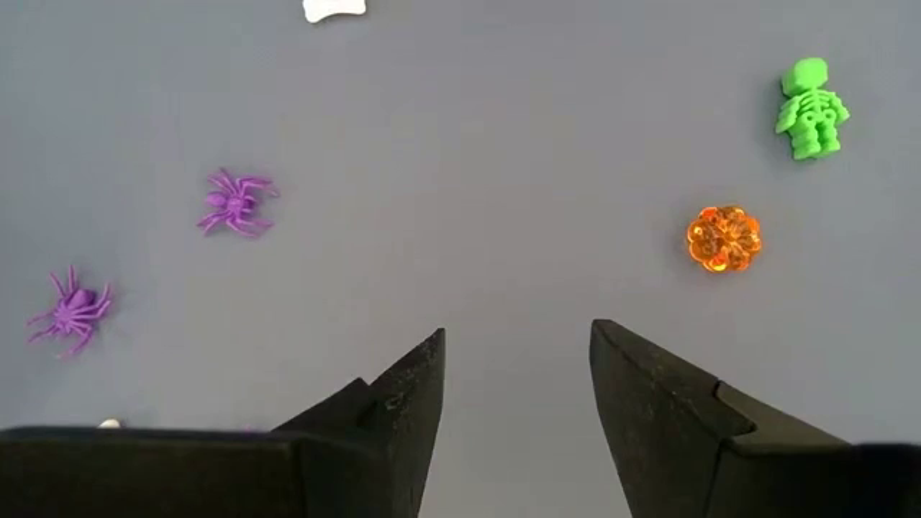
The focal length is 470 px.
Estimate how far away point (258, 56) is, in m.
0.190
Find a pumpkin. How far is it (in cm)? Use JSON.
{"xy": [723, 236], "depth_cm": 15.9}
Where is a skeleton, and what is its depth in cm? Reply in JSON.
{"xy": [810, 107], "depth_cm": 16.2}
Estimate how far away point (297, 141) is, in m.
0.183
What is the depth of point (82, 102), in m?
0.193
